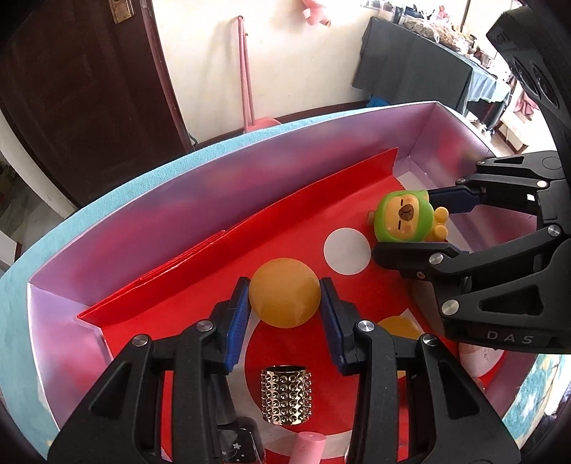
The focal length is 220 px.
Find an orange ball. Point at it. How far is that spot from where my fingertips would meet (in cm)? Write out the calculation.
Where the fingertips would meet: pixel (283, 285), depth: about 13.1 cm
Orange ball: pixel (284, 292), depth: about 10.7 cm
Ahead = object depth - fingertip depth = 10.7 - 13.1 = -2.4 cm
Right of the fingertips: about 0.1 cm
Down from the fingertips: about -0.3 cm
Straight-line distance = sqrt(ahead^2 + right^2 + down^2) = sqrt((-2.4)^2 + 0.1^2 + (-0.3)^2) = 2.4 cm
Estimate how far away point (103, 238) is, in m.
0.076
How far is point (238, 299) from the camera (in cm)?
9.8
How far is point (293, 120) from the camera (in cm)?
127.3
